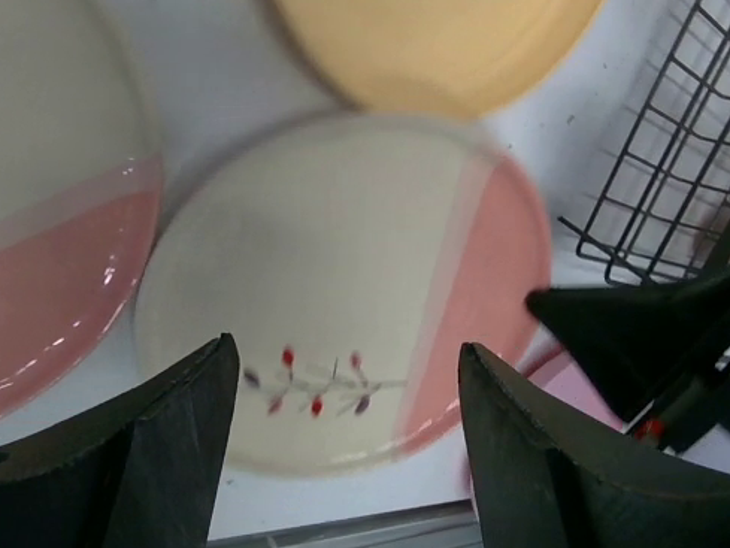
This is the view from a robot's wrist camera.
I'd like to know which is nearer the camera: the surface at (711, 30) or the surface at (462, 266).
Answer: The surface at (462, 266)
The surface at (685, 271) nearer to the lens than the surface at (272, 278)?
Answer: Nope
How much distance separates the camera from the surface at (320, 99)?
Answer: 0.257 m
closer one? the surface at (356, 494) / the surface at (105, 21)
Answer: The surface at (105, 21)
How much is the distance from the surface at (105, 21) to the surface at (272, 278)?
Answer: 0.131 m
